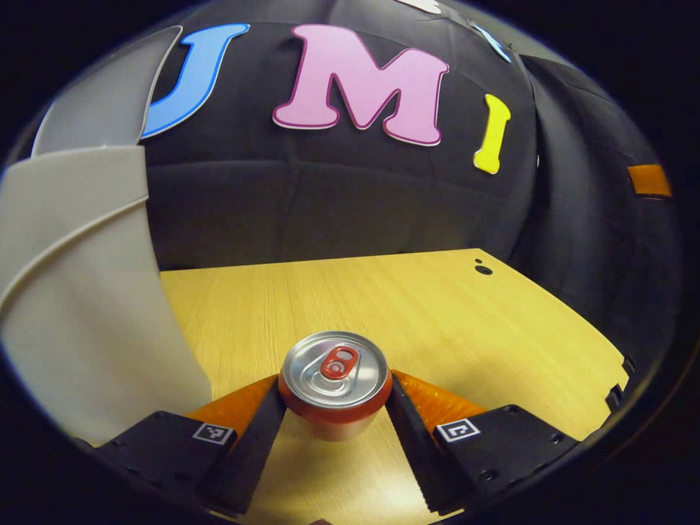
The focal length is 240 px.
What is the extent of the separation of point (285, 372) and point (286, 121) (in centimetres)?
41.3

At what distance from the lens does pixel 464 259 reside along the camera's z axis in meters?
0.67

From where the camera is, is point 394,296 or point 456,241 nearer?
point 394,296

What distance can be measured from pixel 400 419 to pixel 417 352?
0.27m

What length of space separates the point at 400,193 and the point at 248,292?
414 millimetres

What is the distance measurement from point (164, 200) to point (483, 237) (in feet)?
3.04

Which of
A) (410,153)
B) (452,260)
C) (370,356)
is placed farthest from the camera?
(452,260)

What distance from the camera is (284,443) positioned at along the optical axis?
0.17m

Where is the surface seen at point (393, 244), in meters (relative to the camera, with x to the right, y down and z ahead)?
(0.116, -0.054, 0.614)

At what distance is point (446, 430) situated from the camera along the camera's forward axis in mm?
61

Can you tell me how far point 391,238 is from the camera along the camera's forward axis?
0.60 meters

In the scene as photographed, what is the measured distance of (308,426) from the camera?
0.10 m

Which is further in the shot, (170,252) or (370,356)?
(170,252)

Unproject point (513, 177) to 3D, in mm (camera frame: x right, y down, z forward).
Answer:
(556, -328, 596)

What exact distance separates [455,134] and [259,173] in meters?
0.45

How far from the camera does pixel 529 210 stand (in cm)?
68.8

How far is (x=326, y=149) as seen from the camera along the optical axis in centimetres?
38.8

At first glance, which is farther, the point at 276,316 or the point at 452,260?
the point at 452,260

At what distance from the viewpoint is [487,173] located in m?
0.55

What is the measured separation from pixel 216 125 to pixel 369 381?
1.444 ft

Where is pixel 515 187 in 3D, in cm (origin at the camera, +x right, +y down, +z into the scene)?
(58.8, -30.5, 63.0)

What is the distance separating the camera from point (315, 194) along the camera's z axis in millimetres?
444

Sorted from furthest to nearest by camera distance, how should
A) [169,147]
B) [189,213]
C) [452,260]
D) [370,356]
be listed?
[452,260] → [189,213] → [169,147] → [370,356]
